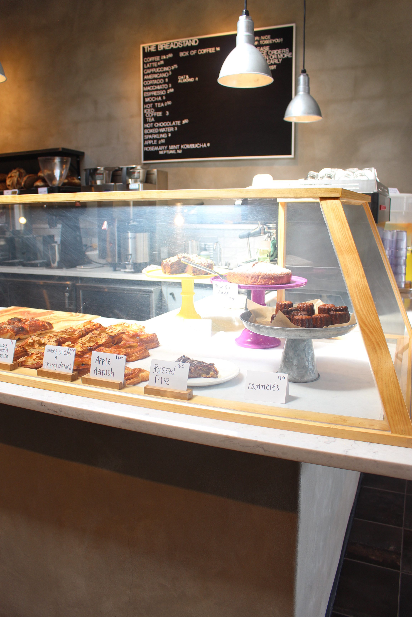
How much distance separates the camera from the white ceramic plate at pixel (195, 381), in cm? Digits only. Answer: 150.7
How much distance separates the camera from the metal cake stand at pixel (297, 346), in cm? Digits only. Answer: 154.6
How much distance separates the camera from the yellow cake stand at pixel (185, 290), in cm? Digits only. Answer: 181.0
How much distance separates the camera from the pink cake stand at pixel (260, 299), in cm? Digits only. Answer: 179.3
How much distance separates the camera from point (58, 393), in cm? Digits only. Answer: 155.9
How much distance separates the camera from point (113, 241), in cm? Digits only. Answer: 188.5
